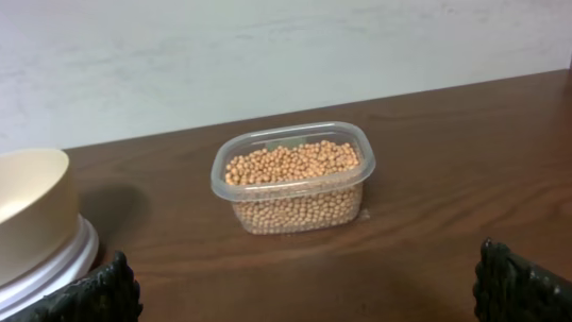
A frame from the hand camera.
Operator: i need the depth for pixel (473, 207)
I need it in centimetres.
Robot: Around 34 cm.
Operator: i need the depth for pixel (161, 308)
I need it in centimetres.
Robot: Around 30 cm.
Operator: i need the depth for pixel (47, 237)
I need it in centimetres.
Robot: Around 30 cm.
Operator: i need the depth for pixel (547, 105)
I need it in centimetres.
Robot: Around 50 cm.
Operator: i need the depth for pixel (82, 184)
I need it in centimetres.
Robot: Around 51 cm.
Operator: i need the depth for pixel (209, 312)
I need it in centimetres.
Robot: Around 29 cm.
